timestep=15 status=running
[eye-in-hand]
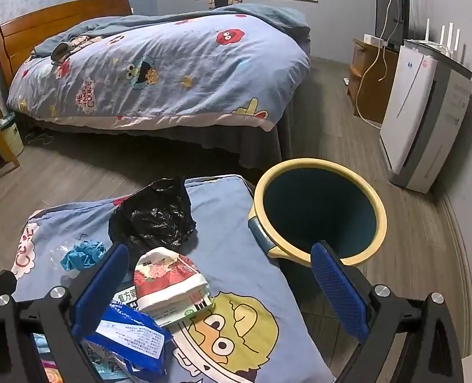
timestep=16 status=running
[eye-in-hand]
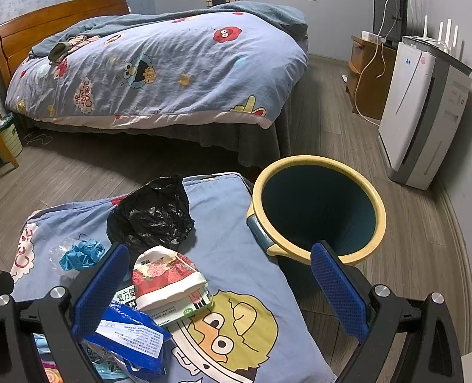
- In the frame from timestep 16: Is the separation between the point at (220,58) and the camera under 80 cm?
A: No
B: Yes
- B
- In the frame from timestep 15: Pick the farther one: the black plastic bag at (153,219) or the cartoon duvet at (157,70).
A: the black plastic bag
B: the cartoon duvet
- B
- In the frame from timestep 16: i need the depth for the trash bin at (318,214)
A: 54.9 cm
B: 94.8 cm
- A
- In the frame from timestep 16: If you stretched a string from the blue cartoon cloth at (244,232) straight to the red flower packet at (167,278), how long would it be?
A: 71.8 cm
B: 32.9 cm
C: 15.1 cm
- C
